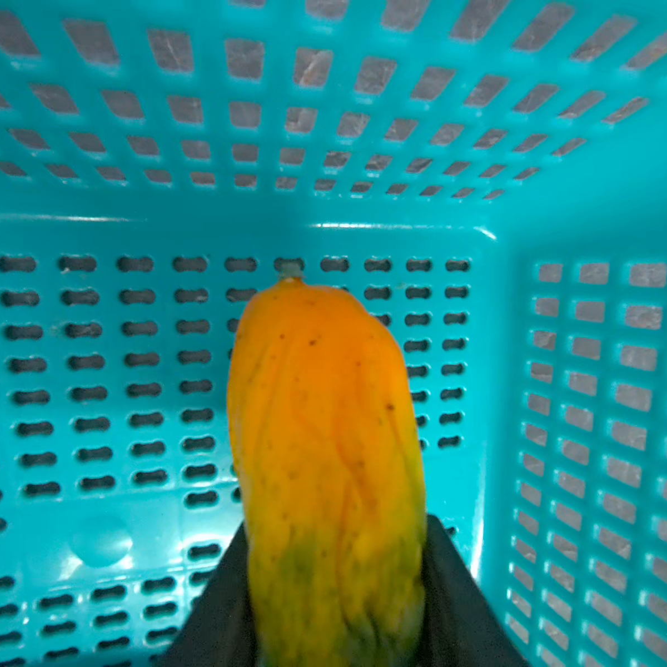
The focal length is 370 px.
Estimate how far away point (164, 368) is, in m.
0.116
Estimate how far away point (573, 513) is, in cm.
12.8
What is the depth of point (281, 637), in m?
0.064
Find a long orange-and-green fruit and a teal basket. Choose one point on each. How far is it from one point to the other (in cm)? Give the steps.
Long orange-and-green fruit: at (323, 432), depth ≈ 6.6 cm
Teal basket: at (568, 179), depth ≈ 10.0 cm
Difference across the image ≈ 8.4 cm
Depth difference = 10.0 - 6.6 = 3.4 cm
Total distance = √(difference across the image² + depth difference²) = √(8.4² + 3.4²) = 9.1 cm
